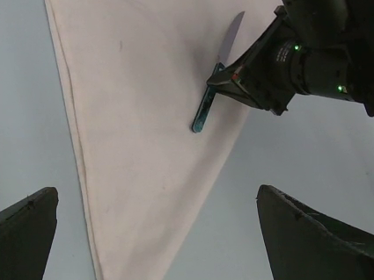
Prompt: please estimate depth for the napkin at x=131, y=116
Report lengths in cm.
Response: About 40.7 centimeters.

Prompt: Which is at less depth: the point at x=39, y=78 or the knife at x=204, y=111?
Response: The point at x=39, y=78 is the nearer one.

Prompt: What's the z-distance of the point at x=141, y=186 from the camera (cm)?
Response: Roughly 38.7 centimeters from the viewpoint.

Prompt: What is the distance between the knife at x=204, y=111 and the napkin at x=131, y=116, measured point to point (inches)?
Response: ~3.9 inches

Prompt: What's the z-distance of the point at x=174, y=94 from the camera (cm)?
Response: It's about 44.4 centimeters away.

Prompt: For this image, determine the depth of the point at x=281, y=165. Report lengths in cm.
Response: It's about 48.9 centimeters away.

